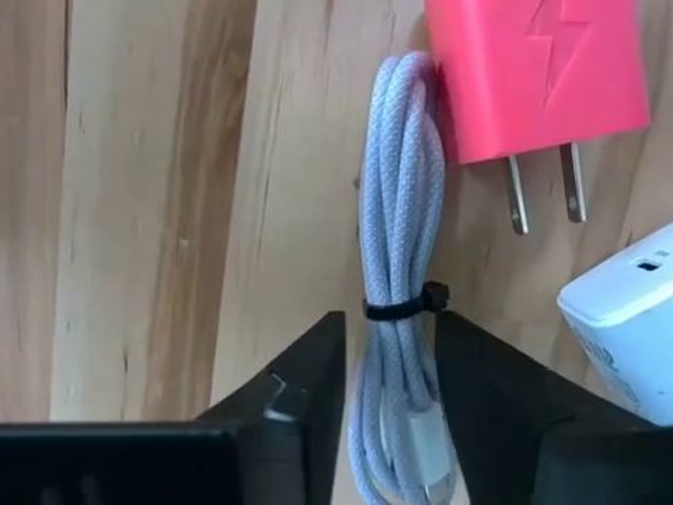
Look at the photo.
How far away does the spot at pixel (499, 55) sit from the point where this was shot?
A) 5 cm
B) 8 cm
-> B
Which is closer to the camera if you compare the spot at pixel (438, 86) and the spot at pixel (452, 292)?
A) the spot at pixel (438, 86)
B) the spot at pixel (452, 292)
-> A
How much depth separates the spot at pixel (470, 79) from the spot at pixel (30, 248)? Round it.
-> 4 cm
